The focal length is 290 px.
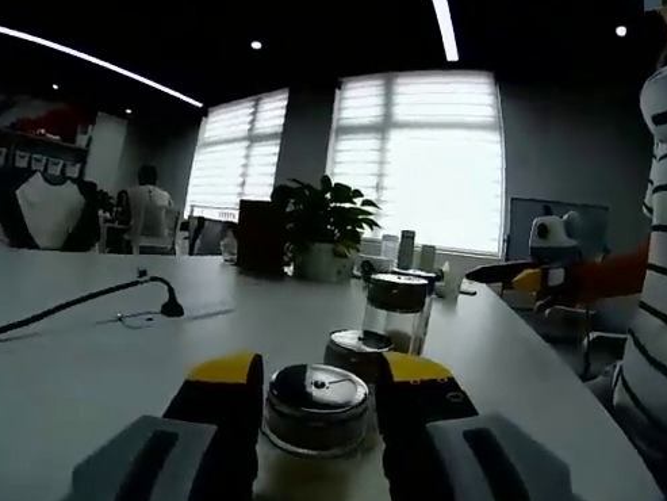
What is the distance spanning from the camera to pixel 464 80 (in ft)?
7.327

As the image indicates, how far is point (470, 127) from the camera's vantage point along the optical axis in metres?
2.246

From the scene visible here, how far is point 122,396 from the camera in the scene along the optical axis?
6.37 inches

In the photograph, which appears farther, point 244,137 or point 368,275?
point 244,137

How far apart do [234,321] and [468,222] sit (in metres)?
2.323

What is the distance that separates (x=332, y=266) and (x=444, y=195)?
5.915 ft

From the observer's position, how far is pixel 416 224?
2485mm

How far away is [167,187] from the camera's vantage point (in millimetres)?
4107

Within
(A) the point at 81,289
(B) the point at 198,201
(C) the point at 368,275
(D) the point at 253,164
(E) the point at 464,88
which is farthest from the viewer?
(B) the point at 198,201

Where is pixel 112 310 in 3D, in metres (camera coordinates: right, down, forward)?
(-0.324, 0.097, 0.322)

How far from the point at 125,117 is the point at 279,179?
140.15 inches

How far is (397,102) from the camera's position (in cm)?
253.8

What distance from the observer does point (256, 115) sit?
3.364 metres

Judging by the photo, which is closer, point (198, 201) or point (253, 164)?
point (253, 164)

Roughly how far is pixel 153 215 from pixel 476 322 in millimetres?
2539

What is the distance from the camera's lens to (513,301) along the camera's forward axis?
1906 millimetres

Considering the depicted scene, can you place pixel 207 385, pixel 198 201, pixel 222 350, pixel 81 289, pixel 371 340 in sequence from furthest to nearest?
1. pixel 198 201
2. pixel 81 289
3. pixel 222 350
4. pixel 371 340
5. pixel 207 385

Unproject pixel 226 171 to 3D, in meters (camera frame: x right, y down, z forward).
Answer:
(-1.446, -1.060, 3.552)

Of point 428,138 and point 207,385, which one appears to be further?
point 428,138

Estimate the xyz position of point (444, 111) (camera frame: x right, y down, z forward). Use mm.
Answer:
(1081, -1303, 2342)

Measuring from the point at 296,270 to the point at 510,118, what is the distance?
2424mm

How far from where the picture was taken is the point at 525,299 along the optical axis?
185.2 centimetres

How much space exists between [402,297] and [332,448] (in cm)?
15.1
